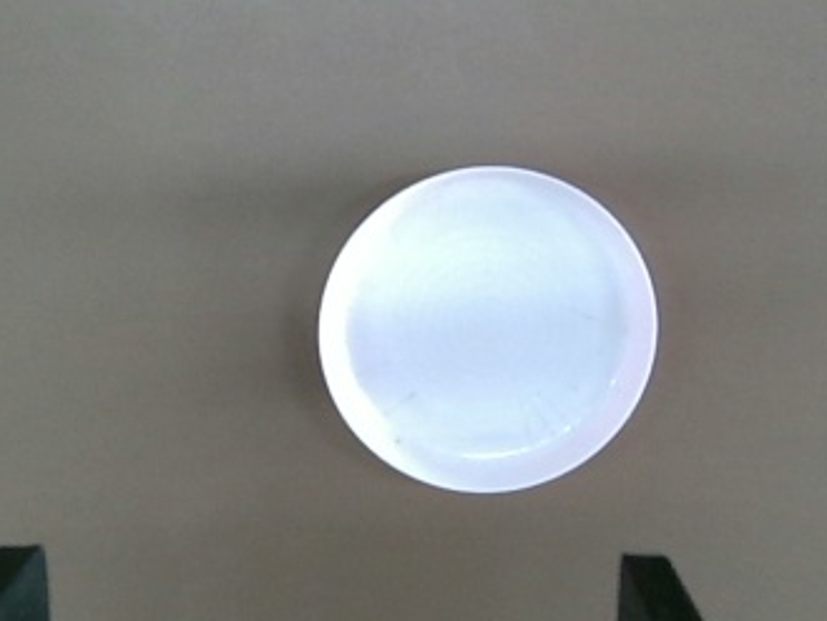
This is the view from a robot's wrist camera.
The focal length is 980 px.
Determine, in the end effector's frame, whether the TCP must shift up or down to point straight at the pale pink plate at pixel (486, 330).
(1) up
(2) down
(2) down
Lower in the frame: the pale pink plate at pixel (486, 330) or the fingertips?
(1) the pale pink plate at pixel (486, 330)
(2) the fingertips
(2) the fingertips
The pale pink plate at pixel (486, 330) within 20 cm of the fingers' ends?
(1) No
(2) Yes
(1) No
